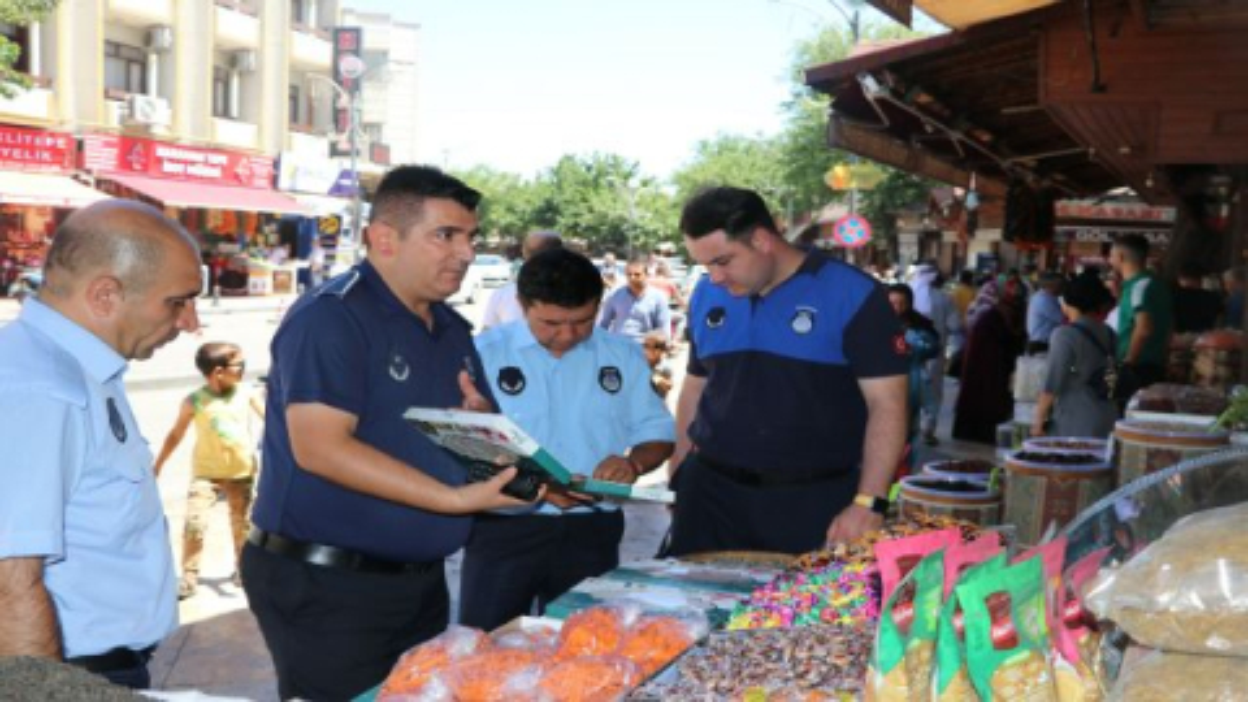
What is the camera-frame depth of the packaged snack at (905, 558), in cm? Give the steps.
Edge pixels: (880, 592), (959, 528)
Physical span parallel to the image plane ≈ 19.7 cm
Span in pixels = √((959 − 880)² + (592 − 528)²) = 102 px
Focal length ≈ 1200 px
Distance from the camera = focal length × physical span / span in pixels = 1200 × 19.7 / 102 = 231.8 cm
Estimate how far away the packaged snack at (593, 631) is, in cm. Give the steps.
Edge pixels: (563, 621), (636, 621)
Physical span parallel to the image plane ≈ 15.5 cm
Span in pixels = 636 − 563 = 73 px
Distance from the camera = focal length × physical span / span in pixels = 1200 × 15.5 / 73 = 254.8 cm
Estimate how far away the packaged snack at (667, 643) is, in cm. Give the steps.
Edge pixels: (638, 672), (701, 623)
Physical span parallel to the image plane ≈ 16.6 cm
Span in pixels = √((701 − 638)² + (672 − 623)²) = 80 px
Distance from the camera = focal length × physical span / span in pixels = 1200 × 16.6 / 80 = 249.0 cm
